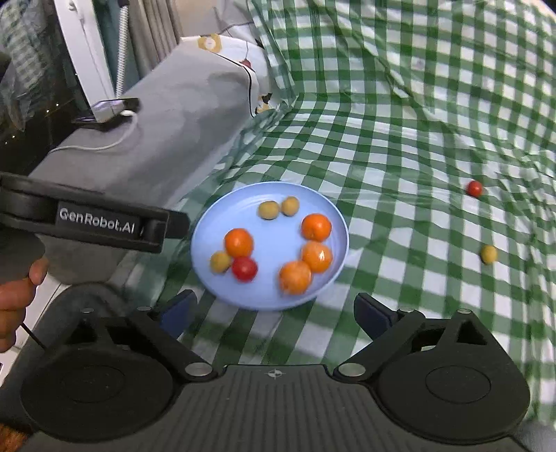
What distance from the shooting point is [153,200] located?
37.4 centimetres

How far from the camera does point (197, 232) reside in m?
0.330

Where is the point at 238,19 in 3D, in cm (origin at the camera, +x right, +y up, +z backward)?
(-9.4, 53.8, -49.1)

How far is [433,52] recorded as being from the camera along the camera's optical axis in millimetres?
393

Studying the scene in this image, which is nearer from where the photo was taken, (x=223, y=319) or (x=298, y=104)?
(x=223, y=319)

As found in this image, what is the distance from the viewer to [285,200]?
363mm

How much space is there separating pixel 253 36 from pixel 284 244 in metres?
0.541

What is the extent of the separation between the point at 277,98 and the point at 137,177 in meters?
0.416

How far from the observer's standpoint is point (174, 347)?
0.214ft

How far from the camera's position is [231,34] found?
516 mm

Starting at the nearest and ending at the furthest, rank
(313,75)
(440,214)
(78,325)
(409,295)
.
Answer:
(78,325) → (409,295) → (440,214) → (313,75)

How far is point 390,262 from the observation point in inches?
12.13

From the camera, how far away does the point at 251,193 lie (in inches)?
14.97

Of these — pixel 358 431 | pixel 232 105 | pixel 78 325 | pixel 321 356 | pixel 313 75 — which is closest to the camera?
pixel 358 431

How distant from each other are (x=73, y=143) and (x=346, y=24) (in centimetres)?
57.6

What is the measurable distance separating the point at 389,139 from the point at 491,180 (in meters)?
0.229

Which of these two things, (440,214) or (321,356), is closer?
(321,356)

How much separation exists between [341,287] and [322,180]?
17.7cm

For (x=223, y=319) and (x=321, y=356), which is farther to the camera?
(x=223, y=319)

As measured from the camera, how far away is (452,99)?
43.9 centimetres

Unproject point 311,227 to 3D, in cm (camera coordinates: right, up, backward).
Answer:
(4.4, 0.6, -32.2)

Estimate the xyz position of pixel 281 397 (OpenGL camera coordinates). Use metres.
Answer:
(0.001, -0.035, -0.048)

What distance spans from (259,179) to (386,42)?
0.444 m
